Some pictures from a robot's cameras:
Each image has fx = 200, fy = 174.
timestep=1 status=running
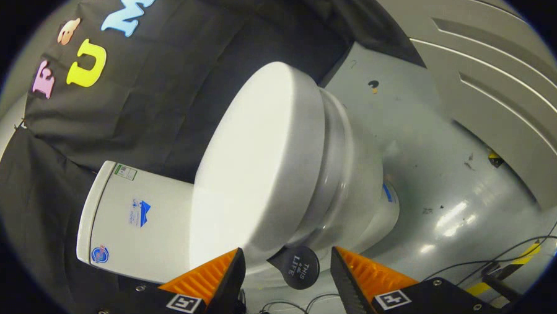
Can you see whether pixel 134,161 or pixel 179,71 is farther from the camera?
Pixel 134,161, by depth.

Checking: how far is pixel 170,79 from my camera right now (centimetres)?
Pixel 170,79 sits about 86.5 centimeters away.

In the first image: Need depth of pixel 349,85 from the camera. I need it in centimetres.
The depth is 81.0 centimeters.

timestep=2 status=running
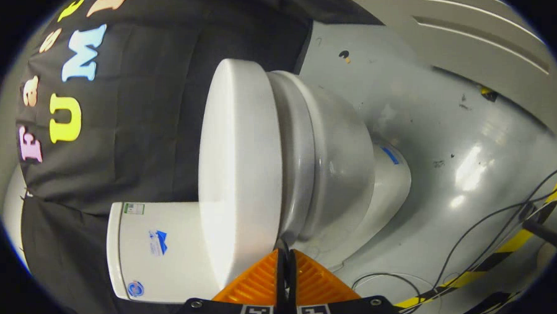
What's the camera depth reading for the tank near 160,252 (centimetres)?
About 38.4 centimeters from the camera.

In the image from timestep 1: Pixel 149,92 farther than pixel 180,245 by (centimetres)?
Estimated 46.0 centimeters.

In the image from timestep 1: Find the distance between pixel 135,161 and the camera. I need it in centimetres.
100.7 centimeters from the camera.

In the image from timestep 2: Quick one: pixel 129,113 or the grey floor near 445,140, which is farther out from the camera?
Pixel 129,113 is farther.

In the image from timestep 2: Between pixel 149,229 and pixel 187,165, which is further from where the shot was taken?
pixel 187,165

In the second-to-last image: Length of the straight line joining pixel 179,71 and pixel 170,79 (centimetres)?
Approximately 6.9 centimeters.

